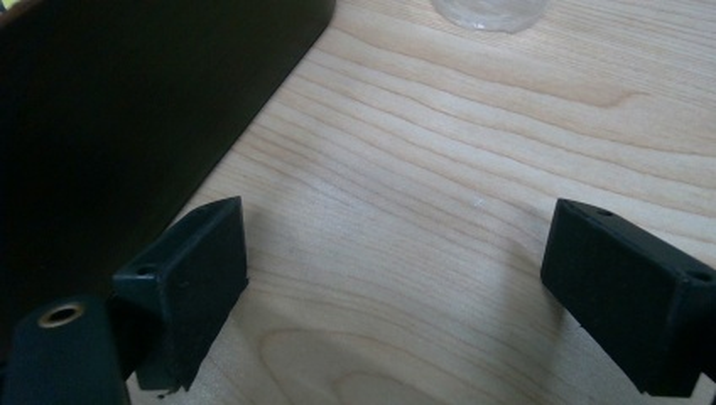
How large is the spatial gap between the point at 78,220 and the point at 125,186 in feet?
0.040

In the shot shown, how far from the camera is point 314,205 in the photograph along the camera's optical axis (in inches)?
4.39

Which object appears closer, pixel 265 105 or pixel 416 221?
pixel 416 221

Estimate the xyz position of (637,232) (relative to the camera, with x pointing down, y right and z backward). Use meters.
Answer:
(0.006, 0.054, -0.070)

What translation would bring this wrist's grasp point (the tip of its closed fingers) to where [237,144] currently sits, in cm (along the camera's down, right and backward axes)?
(-2.6, -4.9, -1.0)

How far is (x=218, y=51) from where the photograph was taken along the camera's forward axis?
0.097 m

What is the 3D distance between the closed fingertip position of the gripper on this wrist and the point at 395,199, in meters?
0.008

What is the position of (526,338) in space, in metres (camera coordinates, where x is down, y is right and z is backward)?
(0.035, 0.043, -0.093)

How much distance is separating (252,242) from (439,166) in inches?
2.45

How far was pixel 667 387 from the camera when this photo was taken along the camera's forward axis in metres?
0.060

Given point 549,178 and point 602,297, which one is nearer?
point 602,297

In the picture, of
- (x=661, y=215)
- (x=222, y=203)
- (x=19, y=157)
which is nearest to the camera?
(x=19, y=157)

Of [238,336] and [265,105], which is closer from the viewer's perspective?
[238,336]

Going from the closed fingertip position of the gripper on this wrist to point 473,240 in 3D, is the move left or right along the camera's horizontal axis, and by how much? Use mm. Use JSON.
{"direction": "right", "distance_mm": 25}

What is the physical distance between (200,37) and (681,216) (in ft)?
0.469

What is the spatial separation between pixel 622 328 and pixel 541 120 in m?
0.079

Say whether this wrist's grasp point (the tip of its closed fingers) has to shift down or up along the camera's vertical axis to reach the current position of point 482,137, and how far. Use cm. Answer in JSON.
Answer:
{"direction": "up", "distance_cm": 2.8}

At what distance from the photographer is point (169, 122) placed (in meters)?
0.091

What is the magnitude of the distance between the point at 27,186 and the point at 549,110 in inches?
5.65

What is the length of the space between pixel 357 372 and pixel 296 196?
0.173 ft

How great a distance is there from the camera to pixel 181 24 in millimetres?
83

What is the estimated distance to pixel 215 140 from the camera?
0.110 meters

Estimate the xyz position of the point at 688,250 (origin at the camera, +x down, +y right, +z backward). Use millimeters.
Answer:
(14, 93, -103)

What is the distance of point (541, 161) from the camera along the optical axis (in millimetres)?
118

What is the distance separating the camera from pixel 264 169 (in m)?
0.118

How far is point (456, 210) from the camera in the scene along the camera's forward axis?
0.110 meters

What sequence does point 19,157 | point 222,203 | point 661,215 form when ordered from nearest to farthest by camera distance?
point 19,157 → point 222,203 → point 661,215
